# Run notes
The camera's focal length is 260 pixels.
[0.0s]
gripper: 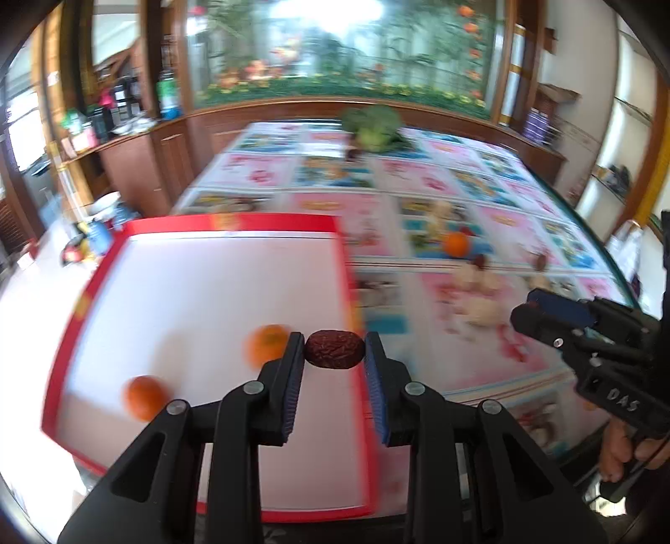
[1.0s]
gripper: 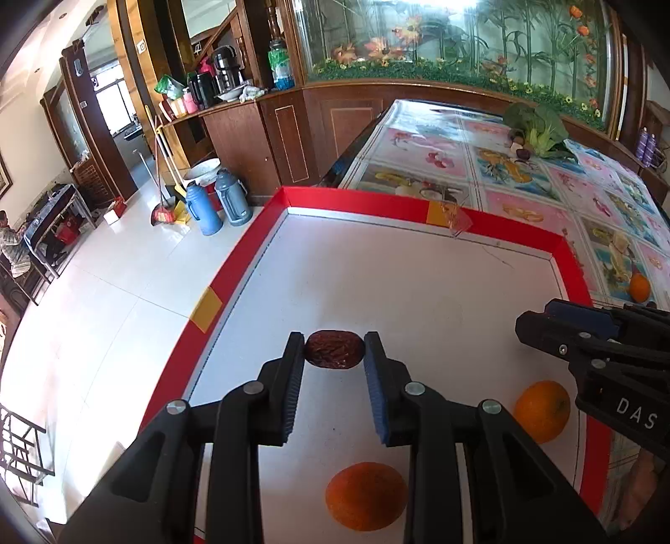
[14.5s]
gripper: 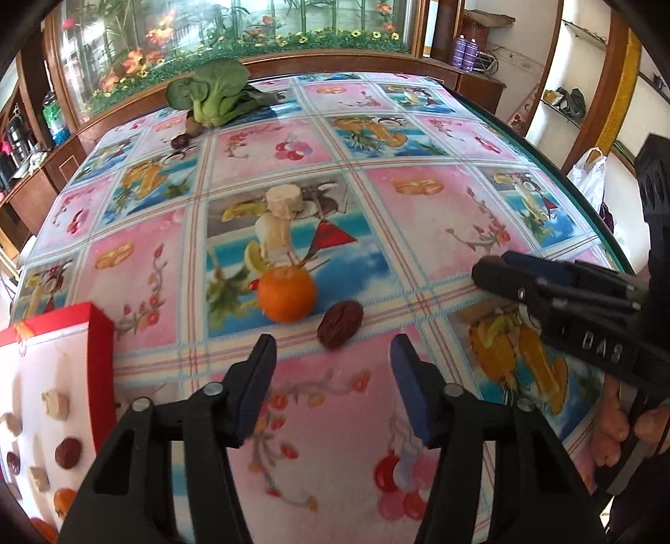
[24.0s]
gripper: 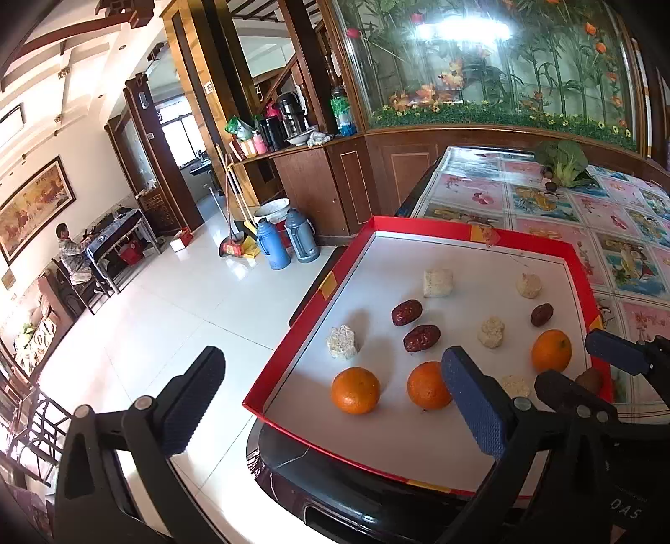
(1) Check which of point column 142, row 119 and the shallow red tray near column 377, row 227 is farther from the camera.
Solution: That's point column 142, row 119.
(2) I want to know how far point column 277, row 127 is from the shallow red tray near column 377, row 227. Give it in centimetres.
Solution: Looks like 145 cm.
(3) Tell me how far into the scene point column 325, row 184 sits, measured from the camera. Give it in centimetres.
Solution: Around 145 cm.
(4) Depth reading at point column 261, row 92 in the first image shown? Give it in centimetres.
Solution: About 102 cm from the camera.
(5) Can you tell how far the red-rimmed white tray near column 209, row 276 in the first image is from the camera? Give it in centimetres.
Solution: Its depth is about 22 cm.
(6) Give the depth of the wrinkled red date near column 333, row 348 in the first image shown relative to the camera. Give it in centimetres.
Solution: It's about 11 cm away.
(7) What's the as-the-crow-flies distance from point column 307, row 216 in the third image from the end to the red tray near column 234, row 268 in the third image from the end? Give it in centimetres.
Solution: About 8 cm apart.
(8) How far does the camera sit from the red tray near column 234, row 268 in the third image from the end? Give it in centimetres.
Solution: The depth is 16 cm.
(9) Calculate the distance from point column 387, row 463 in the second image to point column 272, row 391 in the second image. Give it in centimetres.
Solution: About 7 cm, straight-line.
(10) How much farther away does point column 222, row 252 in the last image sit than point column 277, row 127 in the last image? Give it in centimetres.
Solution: 72 cm behind.
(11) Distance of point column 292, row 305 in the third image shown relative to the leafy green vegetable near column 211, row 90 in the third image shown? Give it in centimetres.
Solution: About 31 cm apart.
